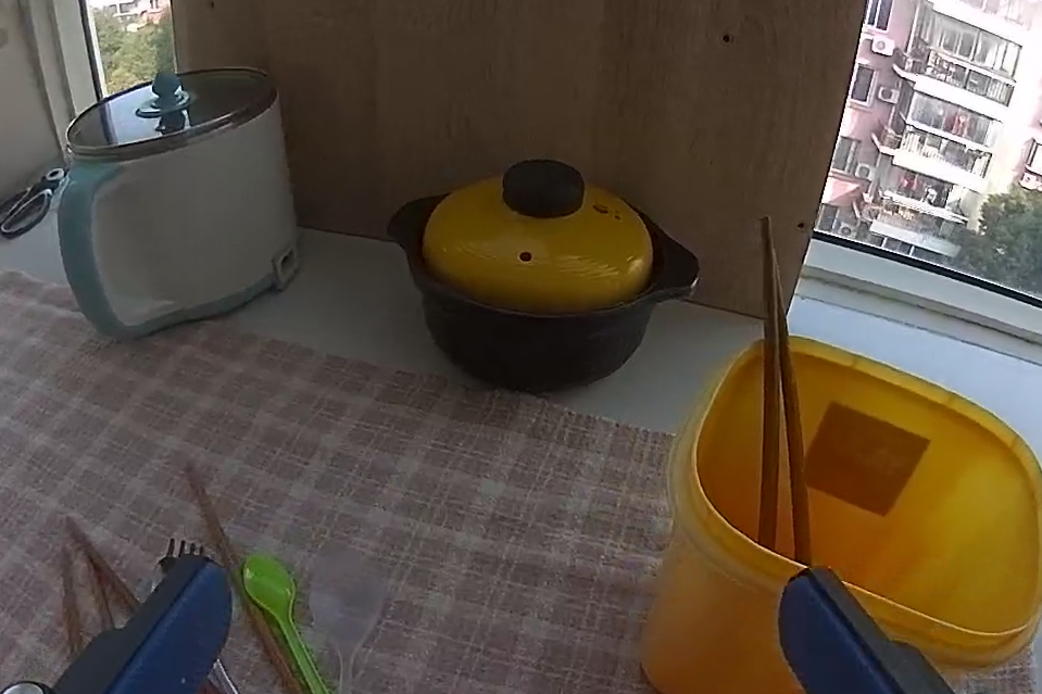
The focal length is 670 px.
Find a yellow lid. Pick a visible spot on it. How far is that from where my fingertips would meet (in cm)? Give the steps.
Where the fingertips would meet: at (505, 552), depth ≈ 12.9 cm
Yellow lid: at (532, 242), depth ≈ 37.7 cm
Forward = object depth − fingertip depth = 37.7 − 12.9 = 24.8 cm
Right of the fingertips ≈ 1.8 cm
Down from the fingertips ≈ -10.8 cm
Straight-line distance = √(forward² + right² + down²) = √(24.8² + 1.8² + (-10.8)²) = 27.1 cm
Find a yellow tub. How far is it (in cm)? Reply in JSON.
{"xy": [925, 492], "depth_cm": 24.7}
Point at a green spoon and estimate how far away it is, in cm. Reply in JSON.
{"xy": [266, 580], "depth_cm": 31.2}
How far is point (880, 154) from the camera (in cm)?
48.6
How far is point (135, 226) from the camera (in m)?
0.396
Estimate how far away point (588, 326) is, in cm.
36.9
